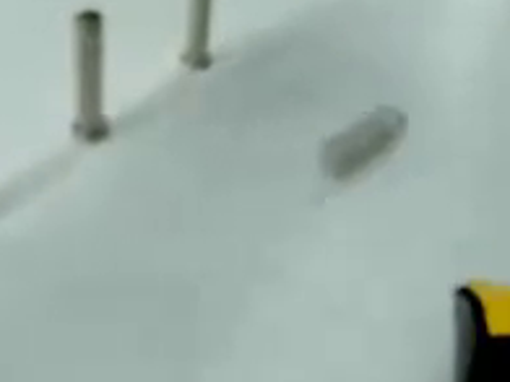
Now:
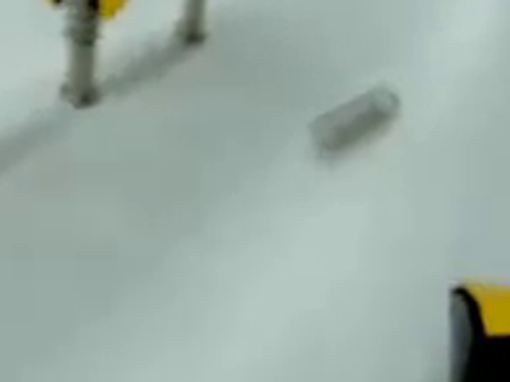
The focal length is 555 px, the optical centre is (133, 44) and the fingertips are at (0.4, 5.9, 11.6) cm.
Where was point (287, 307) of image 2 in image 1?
[298, 333]
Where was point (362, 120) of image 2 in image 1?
[371, 142]
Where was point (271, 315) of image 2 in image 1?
[283, 341]
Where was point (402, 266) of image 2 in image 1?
[408, 283]
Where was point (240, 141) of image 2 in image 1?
[250, 169]
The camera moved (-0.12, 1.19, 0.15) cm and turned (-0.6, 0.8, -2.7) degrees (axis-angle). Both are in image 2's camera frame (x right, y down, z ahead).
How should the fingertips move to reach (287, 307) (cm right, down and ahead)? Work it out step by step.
Match in image 1: (298, 333)
Lens distortion: too large to triangulate
Depth by eye: about 15.2 cm
Right of the camera: about 4.7 cm
Down from the camera: about 8.1 cm
Offset = (right, down, depth) - fingertips = (4.7, 8.1, 15.2) - (0.4, 5.9, 11.6) = (4.3, 2.2, 3.6) cm
Between the fingers? no
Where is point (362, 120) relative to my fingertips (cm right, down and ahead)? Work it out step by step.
Match in image 1: (371, 142)
Lens distortion: too large to triangulate
Depth by eye: about 22.8 cm
Right of the camera: about 10.1 cm
Down from the camera: about 3.4 cm
Offset = (right, down, depth) - fingertips = (10.1, 3.4, 22.8) - (0.4, 5.9, 11.6) = (9.7, -2.5, 11.2) cm
Between the fingers? no
